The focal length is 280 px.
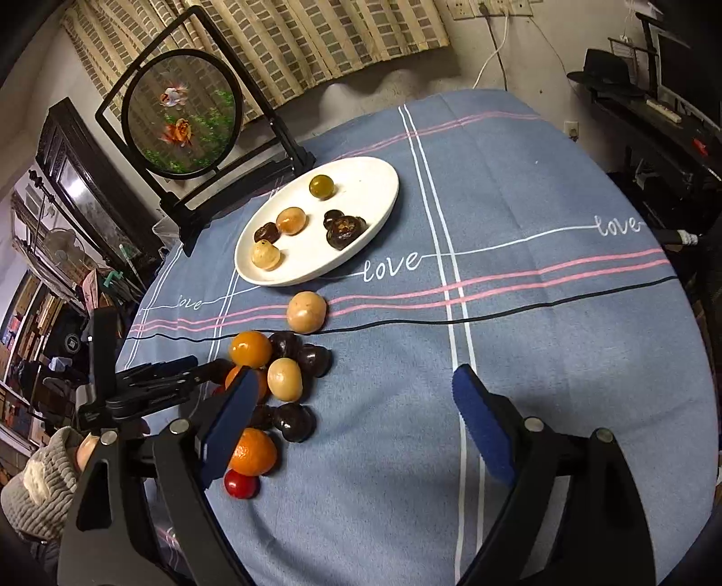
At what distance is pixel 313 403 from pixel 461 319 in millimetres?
147

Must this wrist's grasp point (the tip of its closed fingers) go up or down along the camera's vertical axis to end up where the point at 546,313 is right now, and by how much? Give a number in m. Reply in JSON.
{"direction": "up", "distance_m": 0.022}

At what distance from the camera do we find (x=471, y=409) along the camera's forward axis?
0.298ft

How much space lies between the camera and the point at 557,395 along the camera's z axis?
143 mm

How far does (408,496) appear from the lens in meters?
0.153

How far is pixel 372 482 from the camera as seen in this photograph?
0.169 metres

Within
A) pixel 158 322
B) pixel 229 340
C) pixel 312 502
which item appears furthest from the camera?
pixel 158 322

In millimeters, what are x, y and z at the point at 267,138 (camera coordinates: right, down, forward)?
(-399, -690, 1038)

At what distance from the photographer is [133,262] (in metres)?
1.431

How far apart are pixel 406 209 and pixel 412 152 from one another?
134mm

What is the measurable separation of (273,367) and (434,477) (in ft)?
0.523

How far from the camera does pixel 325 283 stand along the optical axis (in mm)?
313

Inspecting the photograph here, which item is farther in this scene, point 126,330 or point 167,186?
point 126,330

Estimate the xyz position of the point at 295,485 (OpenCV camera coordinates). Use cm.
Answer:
(-5.2, 16.0, 18.8)

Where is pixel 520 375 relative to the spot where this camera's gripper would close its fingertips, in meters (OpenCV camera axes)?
(0.113, 0.020, 0.036)

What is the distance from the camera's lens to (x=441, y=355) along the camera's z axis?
201 millimetres

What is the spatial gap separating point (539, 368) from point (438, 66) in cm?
110.3

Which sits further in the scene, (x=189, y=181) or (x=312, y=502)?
(x=189, y=181)

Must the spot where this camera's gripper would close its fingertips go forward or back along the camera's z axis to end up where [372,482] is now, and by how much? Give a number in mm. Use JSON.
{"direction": "forward", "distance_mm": 40}

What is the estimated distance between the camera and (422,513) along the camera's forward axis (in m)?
0.141

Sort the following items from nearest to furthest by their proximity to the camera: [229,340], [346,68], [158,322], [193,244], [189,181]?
[229,340]
[158,322]
[193,244]
[346,68]
[189,181]

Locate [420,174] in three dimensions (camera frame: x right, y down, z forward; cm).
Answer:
(8.4, -16.1, 34.1)

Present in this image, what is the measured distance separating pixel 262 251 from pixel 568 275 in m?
0.341

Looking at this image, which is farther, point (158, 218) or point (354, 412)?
point (158, 218)

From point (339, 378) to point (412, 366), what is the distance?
0.067 m

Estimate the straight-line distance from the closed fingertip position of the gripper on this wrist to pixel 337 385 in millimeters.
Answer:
113

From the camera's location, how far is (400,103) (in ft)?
2.982
